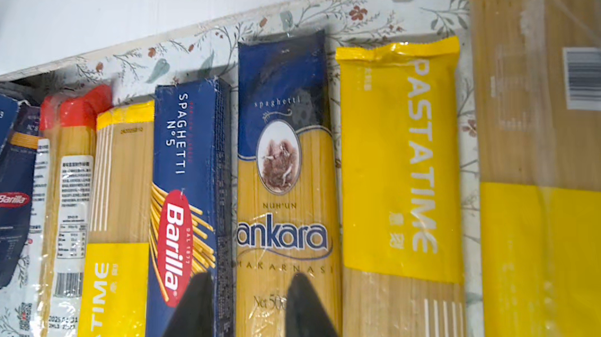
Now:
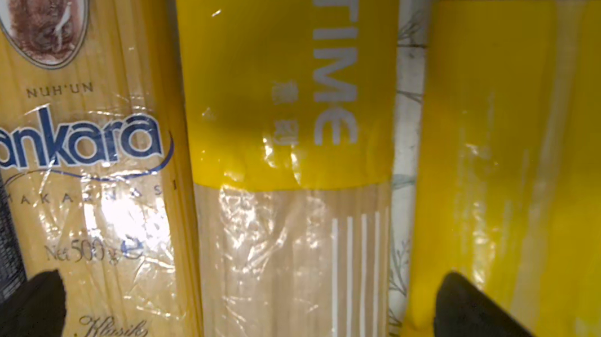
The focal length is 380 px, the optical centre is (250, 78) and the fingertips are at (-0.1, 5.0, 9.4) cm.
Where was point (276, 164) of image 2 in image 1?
[390, 258]
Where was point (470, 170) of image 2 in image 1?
[504, 278]
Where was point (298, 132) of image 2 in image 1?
[403, 241]
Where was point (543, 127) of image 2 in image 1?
[544, 254]
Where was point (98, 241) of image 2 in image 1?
[285, 296]
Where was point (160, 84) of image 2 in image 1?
[330, 211]
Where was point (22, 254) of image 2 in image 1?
[238, 300]
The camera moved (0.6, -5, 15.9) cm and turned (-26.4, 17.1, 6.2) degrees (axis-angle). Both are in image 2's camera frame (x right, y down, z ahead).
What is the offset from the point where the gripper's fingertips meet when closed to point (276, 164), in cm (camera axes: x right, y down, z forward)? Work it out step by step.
Same point in image 1: (390, 258)
Lens distortion: small, but non-square pixels can throw off triangulation
Depth by eye: about 13.6 cm
Right of the camera: about 0.9 cm
Down from the camera: about 2.9 cm
From the fingertips = (right, down, depth) - fingertips = (0.9, 2.9, 13.6) - (-0.1, 5.0, 9.4) = (1.0, -2.1, 4.2) cm
Between the fingers? no
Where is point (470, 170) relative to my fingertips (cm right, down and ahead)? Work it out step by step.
Same point in image 1: (504, 278)
Lens distortion: small
Without the rotation = (504, 278) rotated by (26.4, -17.1, -6.2) degrees = (354, 58)
Disparity in x = 354 - 470 = -116 px
Pixels from centre = 354 - 250 = 104 px
Depth = (focal length * move right - pixels from centre * move ahead) / disparity = (380 * 0.6 - 104 * 15.9) / (-116) = (228 - 1653.6) / (-116) = -1425.6 / (-116) = 12.3 cm
Right of the camera: about 7.2 cm
Down from the camera: about 2.8 cm
From the fingertips = (right, down, depth) - fingertips = (7.2, 2.8, 12.3) - (-0.1, 5.0, 9.4) = (7.3, -2.2, 2.9) cm
Between the fingers? no
